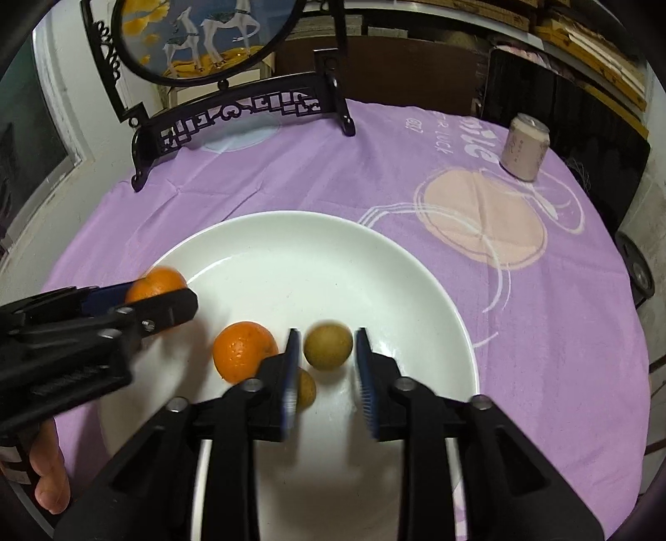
- From this vantage point, how far off is point (215, 71)?
A: 274 millimetres
B: 453 millimetres
- A
- Distance of point (309, 172) from the lens?
A: 292 millimetres
B: 538 millimetres
- A
- Find the depth of point (284, 335).
A: 254 millimetres
B: 170 millimetres
- B
- How much depth separates point (201, 292) from point (159, 198)?
A: 48 millimetres
B: 25 millimetres
C: 94 millimetres
- C
- Verify: point (452, 124) has smaller depth from the camera than point (115, 227).
A: Yes
B: No
- B
- Please estimate how far point (452, 124) lies from point (201, 292).
A: 793 millimetres
B: 288 millimetres
C: 478 millimetres
D: 173 millimetres
- C
